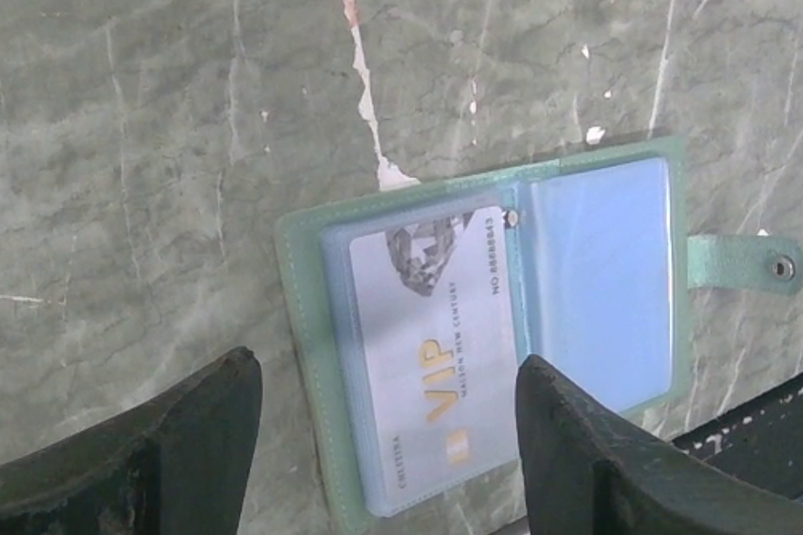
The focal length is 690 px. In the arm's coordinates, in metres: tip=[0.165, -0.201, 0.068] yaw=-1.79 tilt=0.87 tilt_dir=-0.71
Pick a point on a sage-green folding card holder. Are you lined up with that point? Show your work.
Sage-green folding card holder: pixel (457, 276)
Spot straight below the gripper: (296, 316)
Error right in the image ≈ 0.049 m
Error up in the image ≈ 0.010 m
Image right, in the arm's axes = (cos(yaw), sin(yaw)) = (cos(-1.79), sin(-1.79)) = (-0.217, -0.976)
Image up, in the arm's axes = (-sin(yaw), cos(yaw)) = (0.976, -0.217)
Move = error right × image right + error up × image up = 0.049 × (-0.217, -0.976) + 0.010 × (0.976, -0.217) = (-0.001, -0.050) m
Goal = tip + move = (0.165, -0.201) + (-0.001, -0.050) = (0.164, -0.251) m
Length of the move = √((-0.001)² + (-0.050)²) = 0.050 m
Lined up (within 0.02 m)? 0.050 ≥ 0.02, so no
